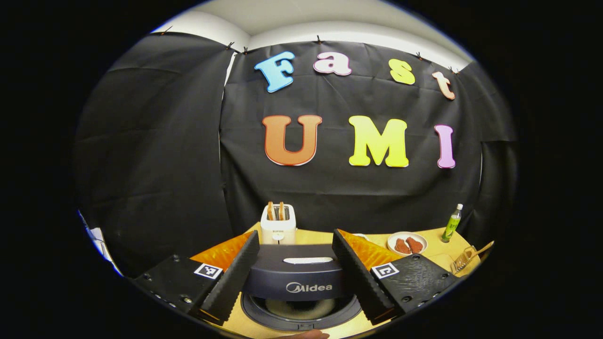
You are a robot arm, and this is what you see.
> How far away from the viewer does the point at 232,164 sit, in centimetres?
Approximately 77.4 centimetres
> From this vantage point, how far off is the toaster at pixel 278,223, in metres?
Approximately 0.460 metres
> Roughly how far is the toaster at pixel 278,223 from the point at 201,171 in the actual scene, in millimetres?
Approximately 526 millimetres
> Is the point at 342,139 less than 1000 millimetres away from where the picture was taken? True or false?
True
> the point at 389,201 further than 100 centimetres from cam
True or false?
False
